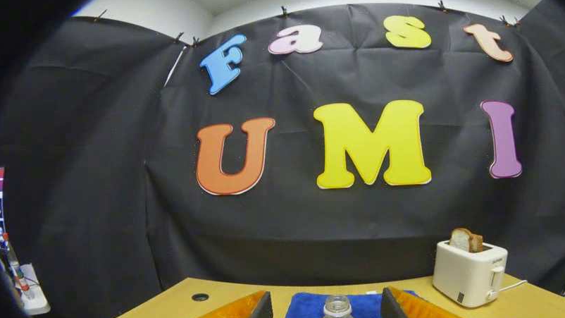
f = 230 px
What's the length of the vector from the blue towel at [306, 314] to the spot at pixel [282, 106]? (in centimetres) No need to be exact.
67
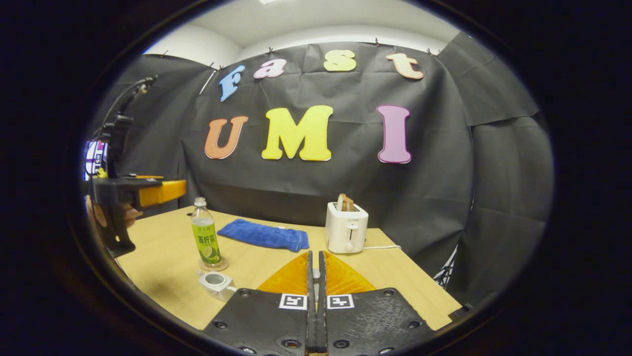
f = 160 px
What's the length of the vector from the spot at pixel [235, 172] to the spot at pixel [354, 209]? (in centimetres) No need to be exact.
62
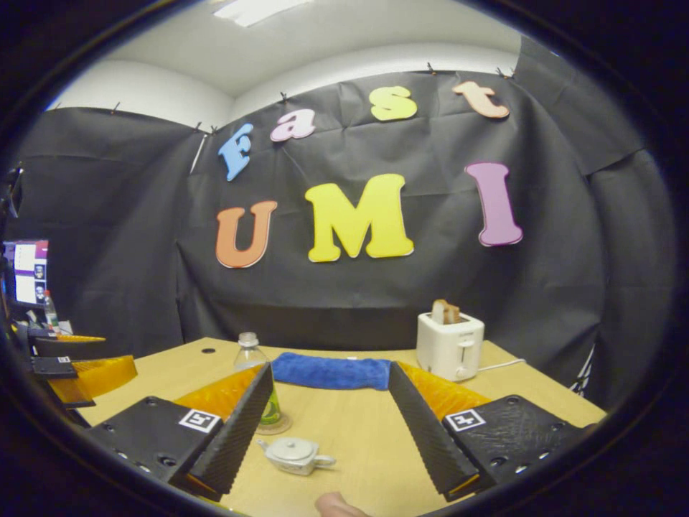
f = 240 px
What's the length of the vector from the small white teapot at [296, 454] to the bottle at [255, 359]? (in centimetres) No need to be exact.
18
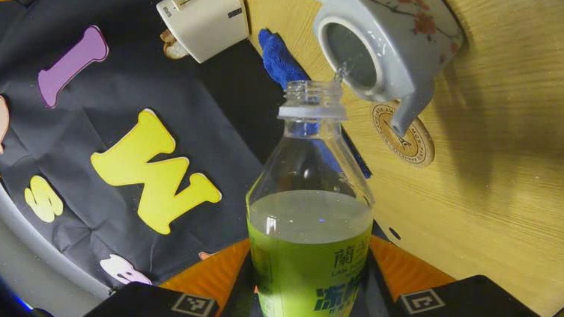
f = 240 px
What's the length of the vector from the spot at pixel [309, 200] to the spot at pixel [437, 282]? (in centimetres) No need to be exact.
7
